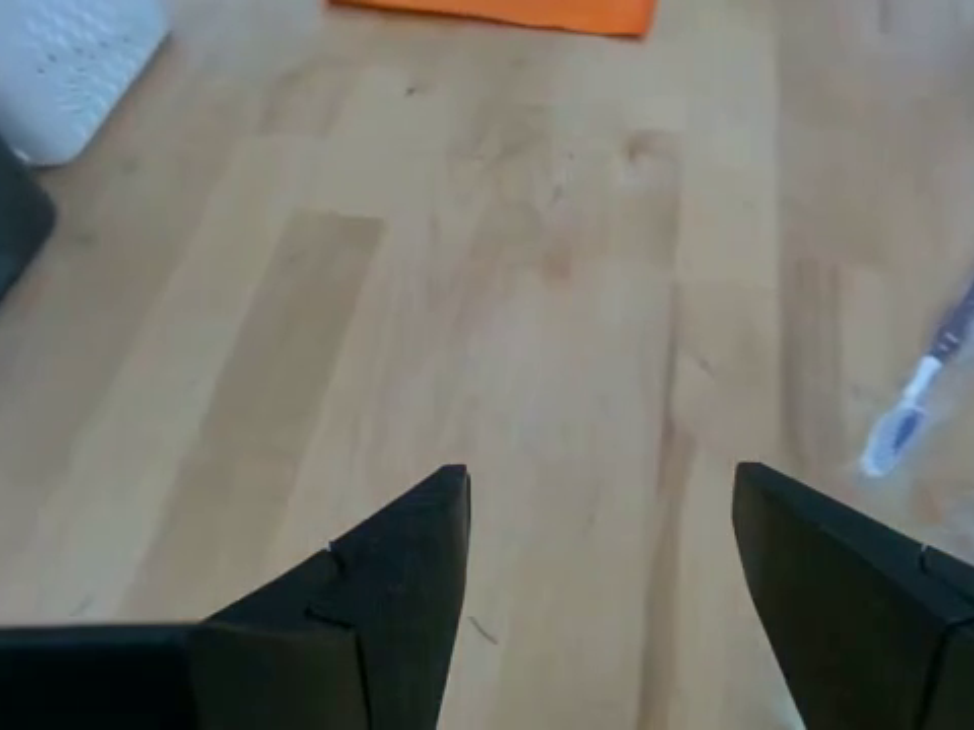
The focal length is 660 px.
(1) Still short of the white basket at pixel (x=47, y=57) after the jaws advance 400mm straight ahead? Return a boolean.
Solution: False
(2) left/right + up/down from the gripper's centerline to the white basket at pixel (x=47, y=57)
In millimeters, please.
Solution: Left 244mm, up 90mm.
